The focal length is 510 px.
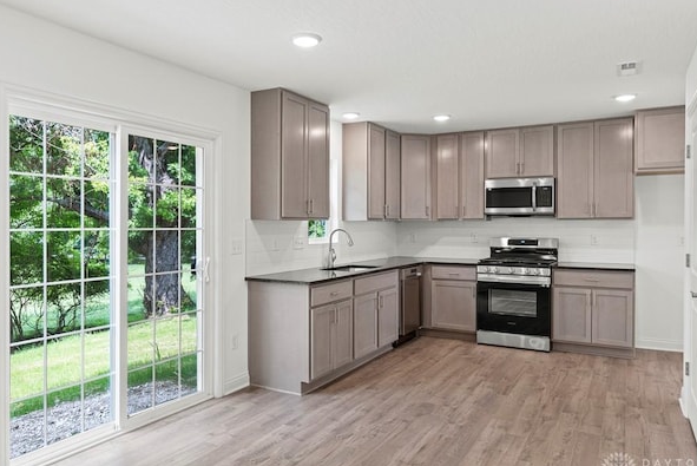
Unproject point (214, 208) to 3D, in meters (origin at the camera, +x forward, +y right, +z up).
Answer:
(3.89, -1.02, 0.19)

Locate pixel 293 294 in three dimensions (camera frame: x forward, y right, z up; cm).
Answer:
(398, -43, -48)

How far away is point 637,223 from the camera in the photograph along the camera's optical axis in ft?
17.5

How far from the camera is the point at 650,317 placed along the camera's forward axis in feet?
17.3

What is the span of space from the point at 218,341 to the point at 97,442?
42.8 inches

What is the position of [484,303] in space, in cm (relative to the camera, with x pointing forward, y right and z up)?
(551, 147, -77)

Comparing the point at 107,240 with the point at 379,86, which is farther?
the point at 379,86

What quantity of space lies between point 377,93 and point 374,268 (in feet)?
5.48

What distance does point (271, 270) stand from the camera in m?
4.49

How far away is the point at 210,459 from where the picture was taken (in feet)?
9.40

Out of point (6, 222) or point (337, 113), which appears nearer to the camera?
point (6, 222)

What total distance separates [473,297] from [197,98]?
11.8 ft

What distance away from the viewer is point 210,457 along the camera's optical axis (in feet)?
9.50

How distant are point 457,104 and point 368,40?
1833 mm

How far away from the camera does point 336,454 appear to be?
2922mm

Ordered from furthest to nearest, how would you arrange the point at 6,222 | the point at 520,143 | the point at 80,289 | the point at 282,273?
the point at 520,143 > the point at 282,273 > the point at 80,289 > the point at 6,222

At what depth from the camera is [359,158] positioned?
18.0 feet

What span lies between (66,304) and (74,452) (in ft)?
2.74

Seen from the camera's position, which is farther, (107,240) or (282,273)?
(282,273)

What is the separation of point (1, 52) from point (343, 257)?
3.68 metres

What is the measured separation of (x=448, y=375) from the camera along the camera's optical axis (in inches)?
175

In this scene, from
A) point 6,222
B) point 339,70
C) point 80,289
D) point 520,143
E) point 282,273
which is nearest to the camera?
point 6,222

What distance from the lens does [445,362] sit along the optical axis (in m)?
4.87
